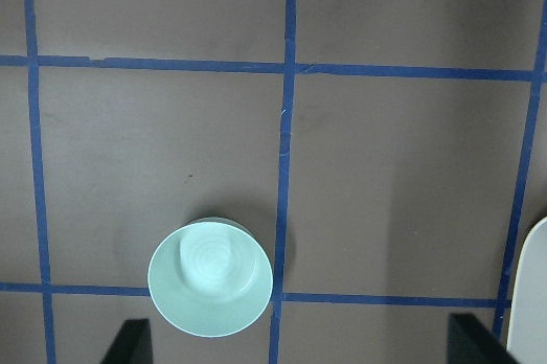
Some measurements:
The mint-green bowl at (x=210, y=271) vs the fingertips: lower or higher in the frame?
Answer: higher
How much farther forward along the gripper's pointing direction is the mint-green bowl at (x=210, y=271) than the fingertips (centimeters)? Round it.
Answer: about 34cm
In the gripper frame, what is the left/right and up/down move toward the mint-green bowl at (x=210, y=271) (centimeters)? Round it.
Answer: left by 7cm / down by 10cm
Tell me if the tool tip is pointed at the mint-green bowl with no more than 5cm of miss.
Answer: nope
